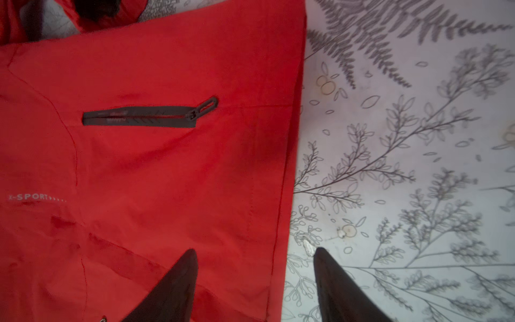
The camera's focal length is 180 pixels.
Query: Tell me how to nudge the arm so it's aiming right at the black pocket zipper. In millimetres, please. Number only. Positive means left and down.
Result: [77, -48]
Query: Would the hand remain short of the black pocket zipper following a 160 mm forward move along its axis?
Result: No.
